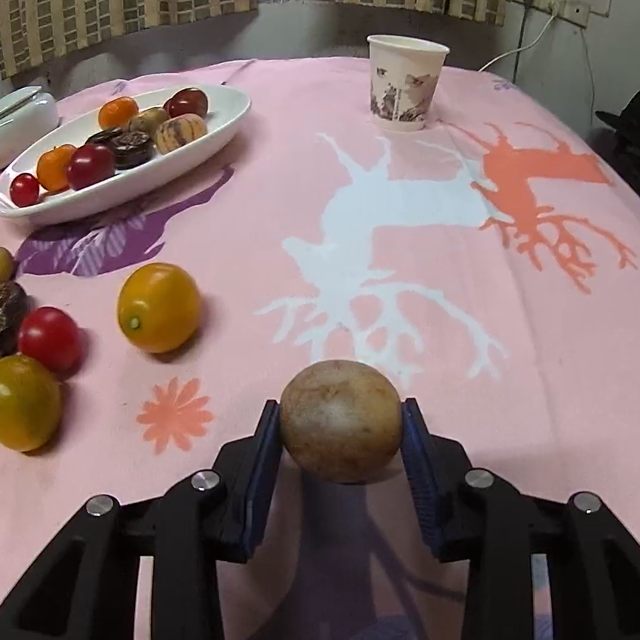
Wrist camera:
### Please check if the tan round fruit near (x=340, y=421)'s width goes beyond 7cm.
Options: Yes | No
No

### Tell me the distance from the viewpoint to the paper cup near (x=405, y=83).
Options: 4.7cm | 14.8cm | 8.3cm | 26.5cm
26.5cm

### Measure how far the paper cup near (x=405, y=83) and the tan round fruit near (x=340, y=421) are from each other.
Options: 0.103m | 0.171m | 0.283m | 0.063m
0.283m

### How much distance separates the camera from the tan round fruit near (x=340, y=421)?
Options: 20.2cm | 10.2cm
10.2cm

